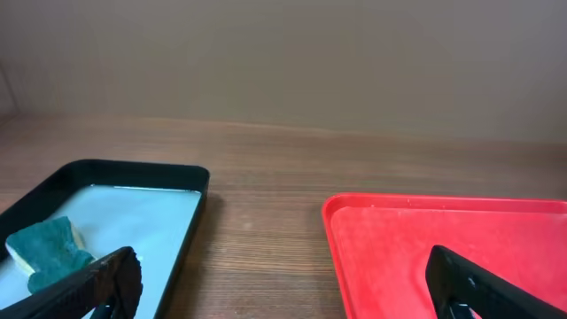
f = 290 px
How far laterally do the gripper fingers have to travel to be aligned with the red tray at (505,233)? [centimetres] No need to be exact. Spell it out.
Twenty-nine centimetres right.
How far laterally do the gripper fingers have to travel to be aligned with the green-topped yellow sponge? [centimetres] No need to be exact. Spell it out.
Twenty-two centimetres left.
would 20 centimetres of forward travel leave the gripper short of the green-topped yellow sponge
(Y/N)
N.
how far in front of the tool tip is the red tray, along the approach
[centimetres] No need to be exact. Spell it out.
Twenty-two centimetres.
